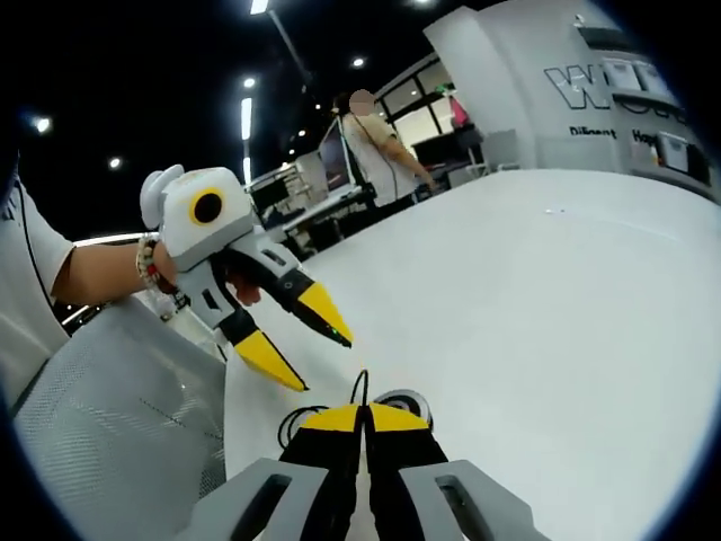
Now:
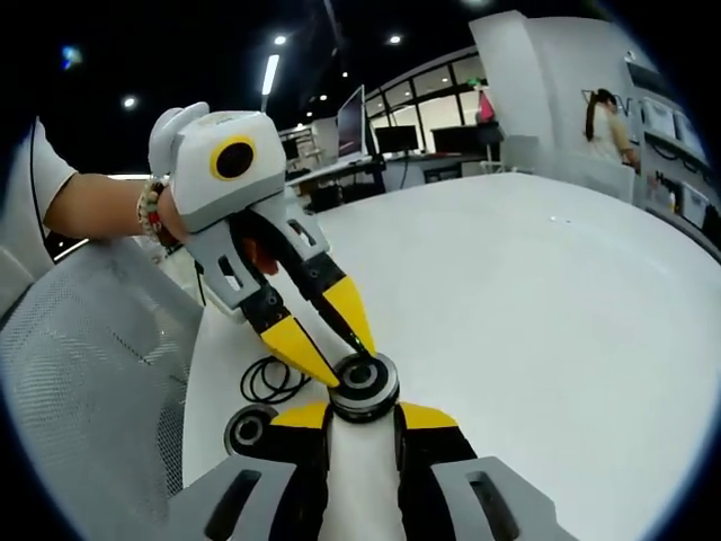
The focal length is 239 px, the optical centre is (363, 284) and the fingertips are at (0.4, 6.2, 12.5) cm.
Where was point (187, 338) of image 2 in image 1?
[214, 395]
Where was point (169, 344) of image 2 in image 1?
[194, 399]
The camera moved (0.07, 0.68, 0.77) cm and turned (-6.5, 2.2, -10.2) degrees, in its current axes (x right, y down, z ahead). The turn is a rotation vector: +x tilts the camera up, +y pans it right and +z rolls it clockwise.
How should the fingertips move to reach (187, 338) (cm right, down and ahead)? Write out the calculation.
Match in image 1: (214, 395)
Lens distortion: too large to triangulate
Estimated depth ≈ 23.9 cm
Right of the camera ≈ -22.6 cm
Down from the camera ≈ 7.0 cm
Offset = (right, down, depth) - fingertips = (-22.6, 7.0, 23.9) - (0.4, 6.2, 12.5) = (-23.0, 0.8, 11.4) cm
Is that point where the fingertips would close? no
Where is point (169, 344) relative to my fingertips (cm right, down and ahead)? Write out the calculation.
Match in image 1: (194, 399)
Lens distortion: too large to triangulate
Estimated depth ≈ 20.8 cm
Right of the camera ≈ -23.2 cm
Down from the camera ≈ 7.2 cm
Offset = (right, down, depth) - fingertips = (-23.2, 7.2, 20.8) - (0.4, 6.2, 12.5) = (-23.6, 1.0, 8.3) cm
Is that point where the fingertips would close? no
